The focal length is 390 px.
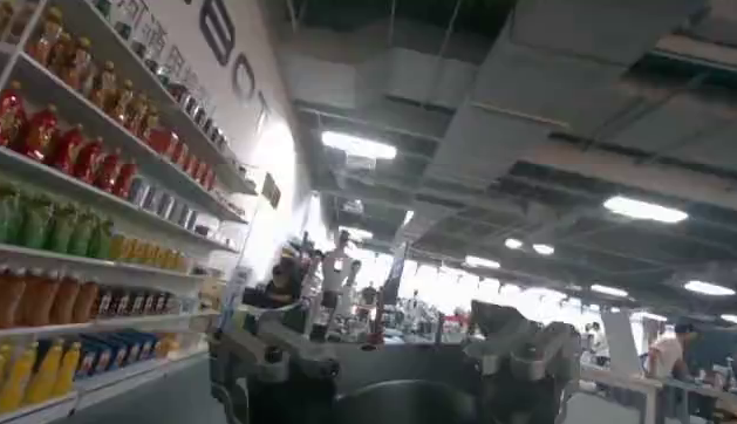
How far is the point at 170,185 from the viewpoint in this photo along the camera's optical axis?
9.209 ft

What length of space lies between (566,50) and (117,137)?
124.03 inches

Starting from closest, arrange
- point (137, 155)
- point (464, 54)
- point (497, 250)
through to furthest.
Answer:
point (137, 155) < point (464, 54) < point (497, 250)

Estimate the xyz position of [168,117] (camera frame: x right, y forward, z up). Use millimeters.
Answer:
(-1251, 2430, 588)

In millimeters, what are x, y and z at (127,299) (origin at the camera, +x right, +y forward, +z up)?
(-1500, 2397, -543)

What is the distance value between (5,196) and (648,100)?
4954mm

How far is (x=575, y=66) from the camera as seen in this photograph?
3157 mm

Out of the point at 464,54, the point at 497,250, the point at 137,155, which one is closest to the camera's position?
the point at 137,155

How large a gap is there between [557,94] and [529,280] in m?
5.852

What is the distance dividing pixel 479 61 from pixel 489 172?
2160 mm

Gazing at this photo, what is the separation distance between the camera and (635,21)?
2609mm

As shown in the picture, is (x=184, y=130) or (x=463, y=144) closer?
(x=184, y=130)

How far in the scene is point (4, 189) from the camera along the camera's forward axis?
139.0cm

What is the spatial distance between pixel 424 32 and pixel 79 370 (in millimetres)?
4114

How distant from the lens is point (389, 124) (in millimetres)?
5737

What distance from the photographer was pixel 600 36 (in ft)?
9.229

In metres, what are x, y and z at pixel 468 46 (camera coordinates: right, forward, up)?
(1.049, 4.076, 1.737)

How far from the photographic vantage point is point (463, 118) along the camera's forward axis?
4.582 m

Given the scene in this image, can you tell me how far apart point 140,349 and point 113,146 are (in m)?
1.379

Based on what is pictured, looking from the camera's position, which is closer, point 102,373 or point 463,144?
point 102,373

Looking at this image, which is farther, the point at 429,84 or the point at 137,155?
the point at 429,84

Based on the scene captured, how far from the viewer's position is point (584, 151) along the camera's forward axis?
5408mm

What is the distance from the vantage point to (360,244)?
8728 millimetres
